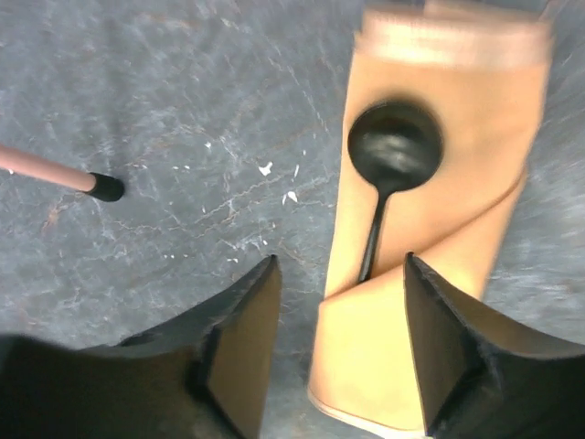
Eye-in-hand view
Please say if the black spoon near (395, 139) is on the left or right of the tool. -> right
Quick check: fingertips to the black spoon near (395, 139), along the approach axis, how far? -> about 2.9 inches
